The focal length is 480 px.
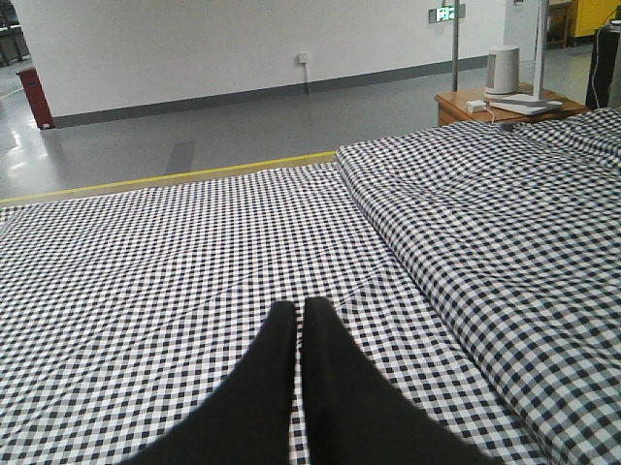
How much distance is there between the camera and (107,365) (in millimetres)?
792

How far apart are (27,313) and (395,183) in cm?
84.9

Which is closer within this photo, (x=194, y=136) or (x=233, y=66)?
(x=194, y=136)

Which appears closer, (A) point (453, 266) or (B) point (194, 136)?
(A) point (453, 266)

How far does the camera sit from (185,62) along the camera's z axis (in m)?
4.448

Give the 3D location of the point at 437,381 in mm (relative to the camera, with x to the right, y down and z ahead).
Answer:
(193, 234, 677)

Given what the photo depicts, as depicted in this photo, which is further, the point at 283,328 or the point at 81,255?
the point at 81,255

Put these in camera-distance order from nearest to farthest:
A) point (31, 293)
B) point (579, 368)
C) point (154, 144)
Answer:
point (579, 368) < point (31, 293) < point (154, 144)

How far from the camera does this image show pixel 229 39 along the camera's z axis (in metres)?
4.417

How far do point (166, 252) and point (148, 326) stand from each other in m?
0.274

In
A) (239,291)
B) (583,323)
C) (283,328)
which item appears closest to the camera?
(283,328)

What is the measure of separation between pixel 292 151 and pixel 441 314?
2526mm

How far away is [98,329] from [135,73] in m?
4.006

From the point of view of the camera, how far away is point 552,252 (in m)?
0.784

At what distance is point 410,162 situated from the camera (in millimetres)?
1269

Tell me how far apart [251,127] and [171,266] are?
2.910 m

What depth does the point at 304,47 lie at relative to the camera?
14.921 feet

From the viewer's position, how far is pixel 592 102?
2177 millimetres

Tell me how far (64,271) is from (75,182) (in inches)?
91.98

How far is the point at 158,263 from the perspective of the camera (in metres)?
1.073

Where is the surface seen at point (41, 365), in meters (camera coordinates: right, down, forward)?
(-0.430, 0.254, 0.813)

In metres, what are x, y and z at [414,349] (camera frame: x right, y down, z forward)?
(0.176, 0.207, 0.736)

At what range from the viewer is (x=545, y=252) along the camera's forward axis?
0.788 metres
